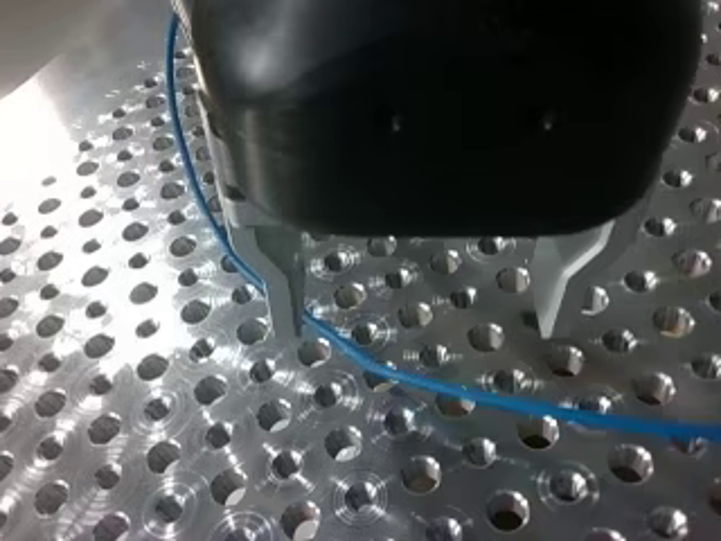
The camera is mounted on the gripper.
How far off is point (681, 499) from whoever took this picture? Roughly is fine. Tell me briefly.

The camera is separated from point (681, 499) by 5 inches.

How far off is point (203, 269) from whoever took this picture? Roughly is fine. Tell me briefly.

The camera is separated from point (203, 269) by 8 inches.

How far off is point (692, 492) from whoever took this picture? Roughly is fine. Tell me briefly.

The camera is separated from point (692, 492) by 5 inches.

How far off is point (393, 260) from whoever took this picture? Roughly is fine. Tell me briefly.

The camera is separated from point (393, 260) by 8 inches.

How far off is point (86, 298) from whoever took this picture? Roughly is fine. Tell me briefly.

The camera is separated from point (86, 298) by 8 inches.

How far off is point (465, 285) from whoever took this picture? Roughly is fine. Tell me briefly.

The camera is separated from point (465, 285) by 7 inches.

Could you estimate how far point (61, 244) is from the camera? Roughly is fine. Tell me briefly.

In this image, the depth of point (61, 244) is roughly 9 inches.

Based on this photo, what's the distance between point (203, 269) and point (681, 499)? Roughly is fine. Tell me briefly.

The Euclidean distance from point (203, 269) to point (681, 499) measures 6 inches.

